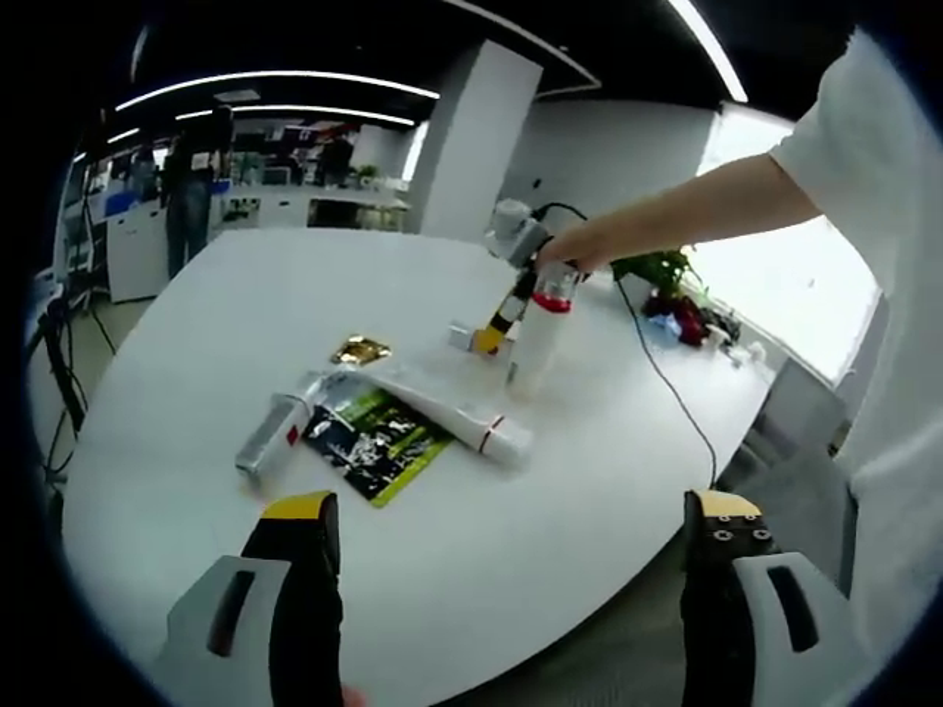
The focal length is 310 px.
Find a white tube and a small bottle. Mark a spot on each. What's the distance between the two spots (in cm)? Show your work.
White tube: at (479, 426), depth: about 27.7 cm
Small bottle: at (551, 301), depth: about 32.3 cm
Difference in the image plane: about 14.2 cm
Depth difference = 32.3 - 27.7 = 4.6 cm
Distance = sqrt(difference in the image plane^2 + depth difference^2) = sqrt(14.2^2 + 4.6^2) = 14.9 cm
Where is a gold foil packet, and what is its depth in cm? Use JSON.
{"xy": [358, 349], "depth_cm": 36.0}
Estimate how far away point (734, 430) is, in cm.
48.6
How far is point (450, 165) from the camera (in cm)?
230.8
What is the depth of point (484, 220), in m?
2.843
